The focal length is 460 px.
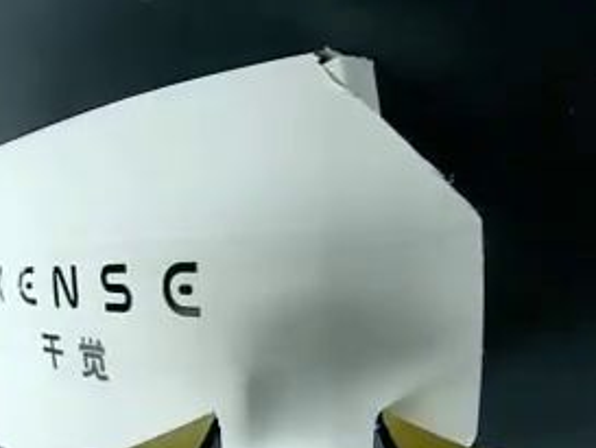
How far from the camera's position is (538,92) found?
122mm

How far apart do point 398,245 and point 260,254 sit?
0.037m

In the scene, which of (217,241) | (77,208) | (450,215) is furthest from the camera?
(77,208)

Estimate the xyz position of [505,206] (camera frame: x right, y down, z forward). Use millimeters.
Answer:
(66, -6, 136)

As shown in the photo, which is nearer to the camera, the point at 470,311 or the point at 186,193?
the point at 470,311

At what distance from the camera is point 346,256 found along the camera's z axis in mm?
116

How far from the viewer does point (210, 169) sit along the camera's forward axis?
0.126 metres

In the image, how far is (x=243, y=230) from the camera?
12.5 centimetres

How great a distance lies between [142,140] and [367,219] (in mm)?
71

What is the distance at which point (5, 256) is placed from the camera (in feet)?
0.583

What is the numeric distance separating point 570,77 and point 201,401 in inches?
5.86

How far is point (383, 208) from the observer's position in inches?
4.42

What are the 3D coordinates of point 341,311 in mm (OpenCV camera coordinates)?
(11, 23, 117)

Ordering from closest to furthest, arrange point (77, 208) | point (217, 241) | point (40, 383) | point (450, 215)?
point (450, 215)
point (217, 241)
point (77, 208)
point (40, 383)

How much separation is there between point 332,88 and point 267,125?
0.020 meters

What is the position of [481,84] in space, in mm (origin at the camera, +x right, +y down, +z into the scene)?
(56, -43, 128)

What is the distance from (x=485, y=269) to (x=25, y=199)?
177 mm

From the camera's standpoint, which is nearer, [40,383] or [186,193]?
[186,193]

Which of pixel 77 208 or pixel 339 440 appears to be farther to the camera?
pixel 77 208

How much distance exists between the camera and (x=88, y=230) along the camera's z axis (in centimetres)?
14.9

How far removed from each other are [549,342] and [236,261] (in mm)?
112

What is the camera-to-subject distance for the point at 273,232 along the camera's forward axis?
12.2cm

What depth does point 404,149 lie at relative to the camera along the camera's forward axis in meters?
0.109
